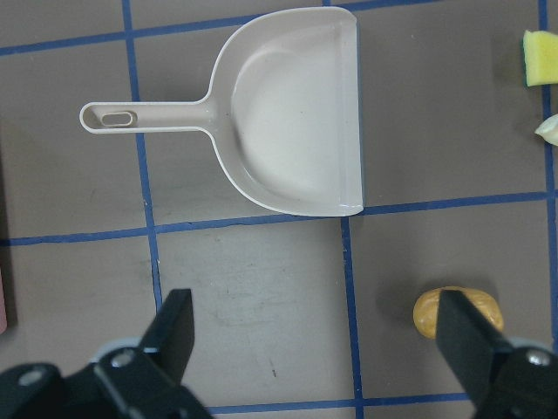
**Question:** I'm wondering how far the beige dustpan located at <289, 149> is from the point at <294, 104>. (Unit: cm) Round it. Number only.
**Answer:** 6

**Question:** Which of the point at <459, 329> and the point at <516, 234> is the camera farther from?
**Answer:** point at <516, 234>

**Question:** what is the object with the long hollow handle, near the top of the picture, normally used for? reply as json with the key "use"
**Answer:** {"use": "collecting swept-up dirt and dust"}

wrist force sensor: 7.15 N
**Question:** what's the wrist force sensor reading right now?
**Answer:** it reads 7.15 N

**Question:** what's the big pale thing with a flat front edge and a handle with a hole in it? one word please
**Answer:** dustpan

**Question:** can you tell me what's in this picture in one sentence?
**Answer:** a whitish dustpan lies on a grey surface marked with a grid of blue lines, with a yellowish-orange rounded object, a few items at the edges, and black gripper fingers at the bottom.

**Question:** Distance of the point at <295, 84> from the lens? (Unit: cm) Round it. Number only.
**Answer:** 50

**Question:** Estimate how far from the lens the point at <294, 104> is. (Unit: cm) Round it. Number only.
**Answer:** 50

